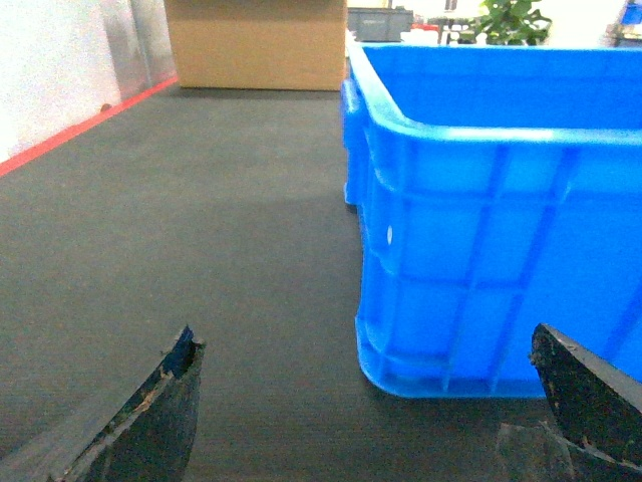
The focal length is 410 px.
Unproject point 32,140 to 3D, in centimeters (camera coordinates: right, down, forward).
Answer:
(-51.1, -18.8, 69.0)

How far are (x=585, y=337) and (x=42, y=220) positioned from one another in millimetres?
518

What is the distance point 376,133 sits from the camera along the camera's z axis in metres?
0.185

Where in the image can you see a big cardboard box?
(255, 45)

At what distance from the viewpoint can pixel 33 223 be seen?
440 mm

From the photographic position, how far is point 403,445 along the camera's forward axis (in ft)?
0.761

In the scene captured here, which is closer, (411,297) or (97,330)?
(411,297)

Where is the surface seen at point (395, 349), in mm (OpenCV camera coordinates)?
(38, 59, 238)

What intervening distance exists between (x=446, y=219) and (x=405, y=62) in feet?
1.039

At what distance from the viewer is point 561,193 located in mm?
171

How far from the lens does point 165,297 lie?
33.4cm

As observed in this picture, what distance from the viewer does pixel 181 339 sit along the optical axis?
92 millimetres

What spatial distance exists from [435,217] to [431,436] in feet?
0.440

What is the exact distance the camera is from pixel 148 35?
3.676ft

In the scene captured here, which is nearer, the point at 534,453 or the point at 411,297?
the point at 534,453

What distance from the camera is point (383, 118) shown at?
171 millimetres

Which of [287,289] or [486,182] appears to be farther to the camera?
[287,289]

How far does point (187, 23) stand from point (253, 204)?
2.548 ft
